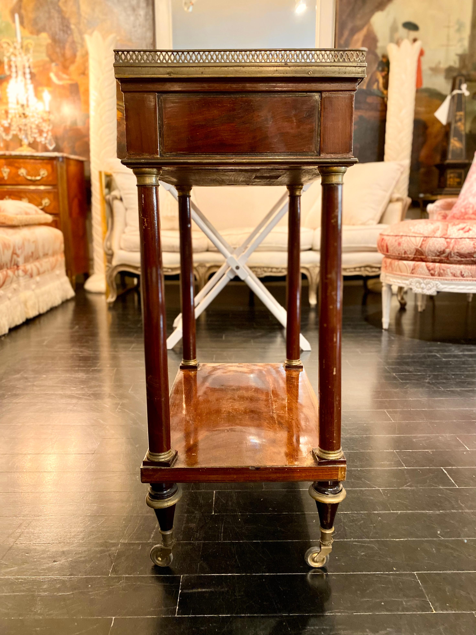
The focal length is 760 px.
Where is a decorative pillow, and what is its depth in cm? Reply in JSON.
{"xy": [362, 193], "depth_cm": 383.1}
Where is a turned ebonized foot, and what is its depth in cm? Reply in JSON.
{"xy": [326, 519], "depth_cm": 128.9}
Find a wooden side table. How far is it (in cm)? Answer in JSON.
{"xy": [240, 148], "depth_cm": 121.1}
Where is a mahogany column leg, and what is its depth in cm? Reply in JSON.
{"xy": [154, 320], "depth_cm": 126.5}
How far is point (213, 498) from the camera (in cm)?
149.8
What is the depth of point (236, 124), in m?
1.21
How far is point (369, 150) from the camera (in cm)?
468.0
